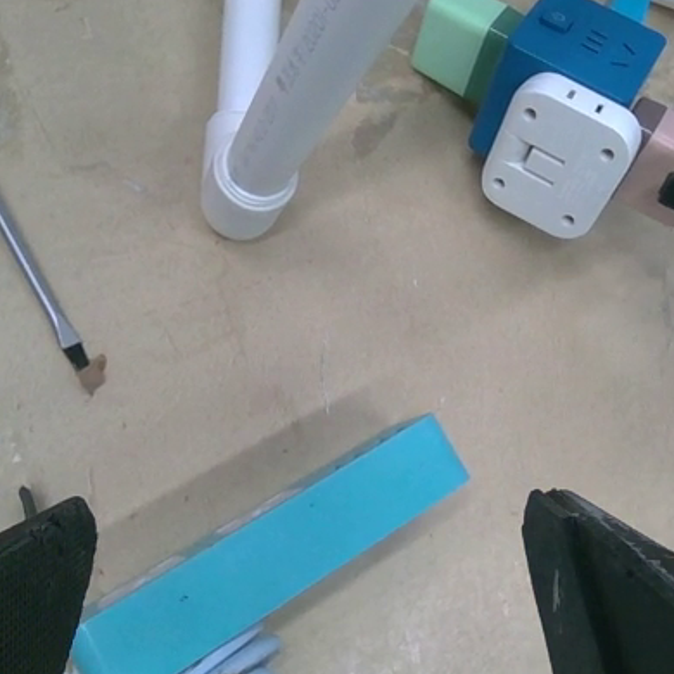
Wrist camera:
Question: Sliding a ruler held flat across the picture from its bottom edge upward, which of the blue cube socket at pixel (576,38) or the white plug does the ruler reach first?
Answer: The white plug

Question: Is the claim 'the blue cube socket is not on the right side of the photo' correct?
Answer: No

